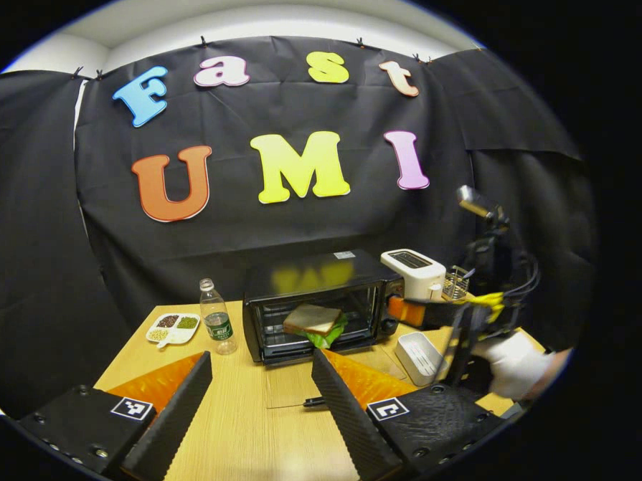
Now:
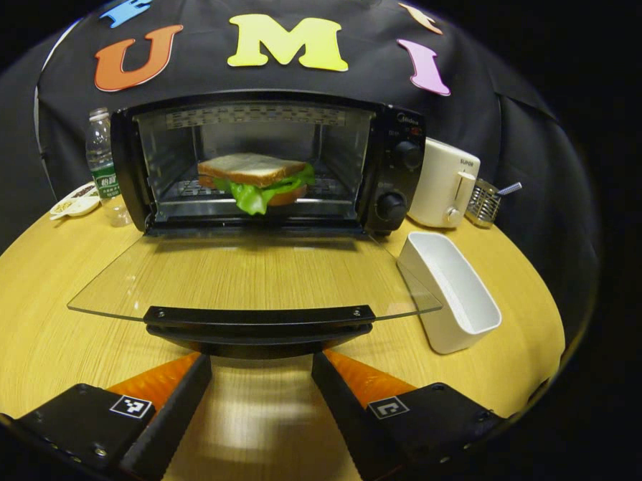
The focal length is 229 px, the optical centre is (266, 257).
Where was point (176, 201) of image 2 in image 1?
[275, 343]
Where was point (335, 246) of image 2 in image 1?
[362, 350]
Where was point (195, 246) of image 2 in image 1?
[290, 364]
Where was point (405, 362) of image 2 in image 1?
hidden
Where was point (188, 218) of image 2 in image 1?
[283, 352]
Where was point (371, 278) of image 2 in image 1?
[383, 364]
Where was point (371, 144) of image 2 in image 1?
[376, 303]
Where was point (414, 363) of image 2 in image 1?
hidden
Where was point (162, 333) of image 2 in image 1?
[317, 404]
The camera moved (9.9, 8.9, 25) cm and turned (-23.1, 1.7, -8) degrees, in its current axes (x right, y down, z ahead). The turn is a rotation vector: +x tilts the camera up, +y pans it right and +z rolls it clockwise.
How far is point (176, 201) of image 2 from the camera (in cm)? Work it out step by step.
Same point in image 1: (275, 343)
Lens distortion: too large to triangulate
Depth ~ 25.6 cm
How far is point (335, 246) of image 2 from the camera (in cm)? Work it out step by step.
Same point in image 1: (362, 350)
Lens distortion: too large to triangulate
Depth ~ 26.2 cm
